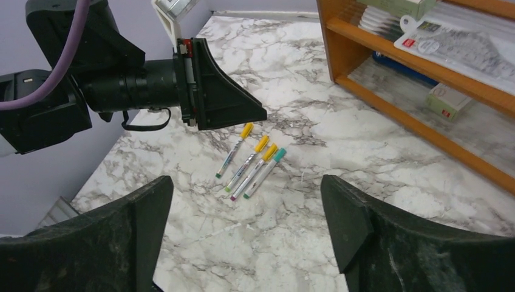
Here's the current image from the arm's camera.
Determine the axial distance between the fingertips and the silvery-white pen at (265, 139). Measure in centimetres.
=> 28.4 centimetres
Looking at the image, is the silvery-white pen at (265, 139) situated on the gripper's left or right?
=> right
